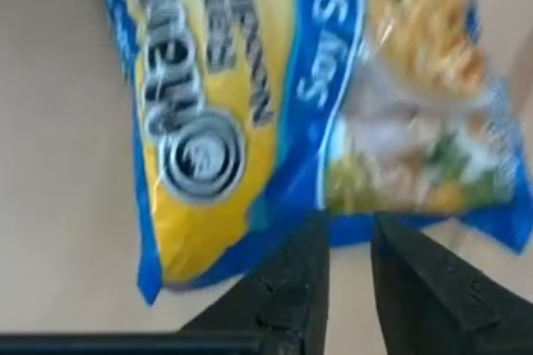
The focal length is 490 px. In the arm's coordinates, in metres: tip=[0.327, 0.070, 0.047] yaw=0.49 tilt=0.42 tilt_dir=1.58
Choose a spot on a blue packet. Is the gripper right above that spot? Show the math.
Blue packet: pixel (302, 65)
Spot straight below the gripper: (306, 207)
Offset right in the picture ≈ -0.008 m
Offset up in the picture ≈ 0.040 m
Picture right, in the arm's axes = (cos(yaw), sin(yaw)) = (cos(0.49), sin(0.49)) = (0.882, 0.471)
Picture up, in the arm's axes = (-sin(yaw), cos(yaw)) = (-0.471, 0.882)
Move = offset right × picture right + offset up × picture up = -0.008 × (0.882, 0.471) + 0.040 × (-0.471, 0.882) = (-0.026, 0.032) m
Target = tip + move = (0.327, 0.070) + (-0.026, 0.032) = (0.301, 0.102) m
Distance to move = √((-0.026)² + 0.032²) = 0.041 m
Lined up (within 0.02 m)? 0.041 ≥ 0.02, so no
